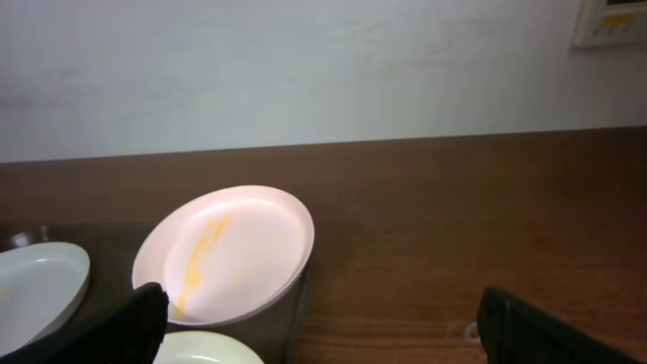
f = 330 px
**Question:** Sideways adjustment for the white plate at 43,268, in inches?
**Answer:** Left by 12.7 in

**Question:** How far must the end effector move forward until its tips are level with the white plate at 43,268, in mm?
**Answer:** 227 mm

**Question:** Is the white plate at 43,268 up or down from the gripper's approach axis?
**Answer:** Down

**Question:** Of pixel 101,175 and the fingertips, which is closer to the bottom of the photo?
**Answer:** The fingertips

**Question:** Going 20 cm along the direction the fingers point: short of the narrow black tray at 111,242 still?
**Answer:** Yes

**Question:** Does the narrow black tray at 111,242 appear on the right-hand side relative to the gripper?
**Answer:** No

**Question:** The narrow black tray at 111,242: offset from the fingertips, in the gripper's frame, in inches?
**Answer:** Left by 10.6 in, then down by 6.8 in, then forward by 10.7 in

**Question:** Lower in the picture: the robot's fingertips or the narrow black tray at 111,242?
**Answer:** The robot's fingertips

